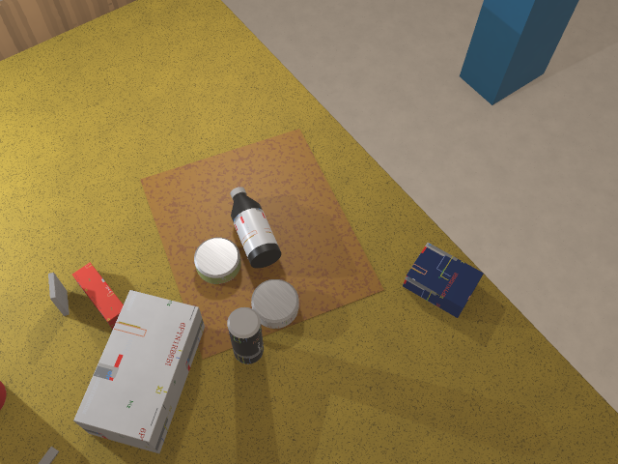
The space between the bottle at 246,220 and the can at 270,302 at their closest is 4.2 centimeters.
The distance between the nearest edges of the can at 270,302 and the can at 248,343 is 2.5 centimeters.
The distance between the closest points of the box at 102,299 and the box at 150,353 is 1.3 centimeters.
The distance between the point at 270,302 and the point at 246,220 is 16.2 centimeters.
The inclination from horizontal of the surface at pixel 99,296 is 0°.
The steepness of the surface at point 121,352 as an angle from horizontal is 0°.
